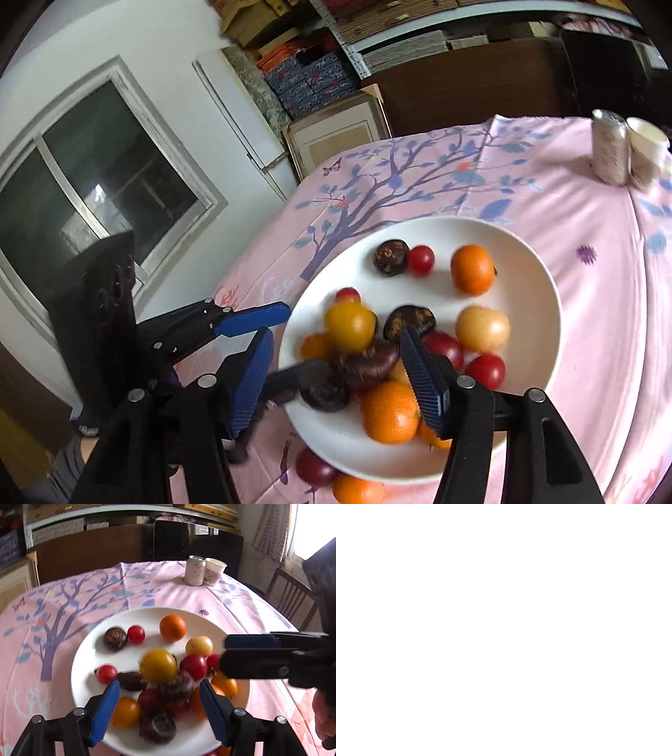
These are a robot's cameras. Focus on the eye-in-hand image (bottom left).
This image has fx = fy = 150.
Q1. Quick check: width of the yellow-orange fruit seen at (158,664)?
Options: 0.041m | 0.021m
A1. 0.041m

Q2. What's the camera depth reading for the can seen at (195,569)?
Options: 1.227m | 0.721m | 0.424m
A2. 0.424m

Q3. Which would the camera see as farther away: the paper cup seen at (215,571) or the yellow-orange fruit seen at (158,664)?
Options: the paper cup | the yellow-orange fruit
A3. the paper cup

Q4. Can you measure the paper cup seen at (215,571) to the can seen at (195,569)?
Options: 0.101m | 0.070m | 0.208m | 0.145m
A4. 0.070m

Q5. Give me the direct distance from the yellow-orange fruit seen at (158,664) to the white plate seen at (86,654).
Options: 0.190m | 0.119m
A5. 0.119m

